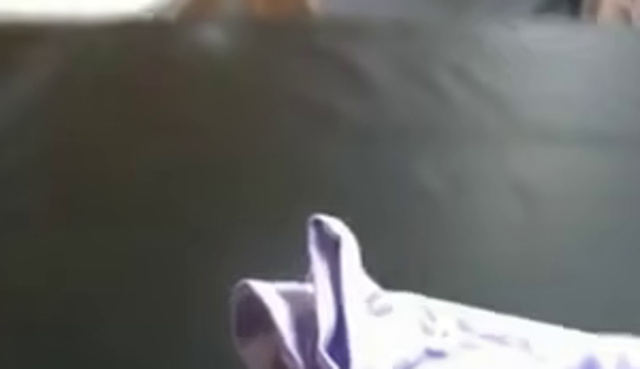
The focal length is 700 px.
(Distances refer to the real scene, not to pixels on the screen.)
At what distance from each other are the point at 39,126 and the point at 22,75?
0.304 ft

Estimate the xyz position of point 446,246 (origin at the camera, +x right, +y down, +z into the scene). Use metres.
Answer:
(0.066, 0.033, 0.363)

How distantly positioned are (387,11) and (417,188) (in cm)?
268.1

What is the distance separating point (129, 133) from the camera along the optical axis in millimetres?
475

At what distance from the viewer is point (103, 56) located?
58.0 centimetres

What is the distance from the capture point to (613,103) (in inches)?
19.01

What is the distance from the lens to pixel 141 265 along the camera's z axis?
362mm

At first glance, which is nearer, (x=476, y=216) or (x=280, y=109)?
(x=476, y=216)

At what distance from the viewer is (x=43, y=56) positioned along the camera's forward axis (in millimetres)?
589

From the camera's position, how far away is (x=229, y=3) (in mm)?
1195

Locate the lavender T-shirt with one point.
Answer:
[308, 321]

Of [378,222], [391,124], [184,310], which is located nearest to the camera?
[184,310]

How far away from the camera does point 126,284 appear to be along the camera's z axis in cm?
34.9

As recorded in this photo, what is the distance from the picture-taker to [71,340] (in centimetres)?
31.8

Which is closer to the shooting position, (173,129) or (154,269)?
(154,269)

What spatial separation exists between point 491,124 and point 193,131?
0.649 ft

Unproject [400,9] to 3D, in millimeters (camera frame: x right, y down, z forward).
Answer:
(330, -714, 2976)

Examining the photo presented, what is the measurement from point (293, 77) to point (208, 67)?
0.071 meters
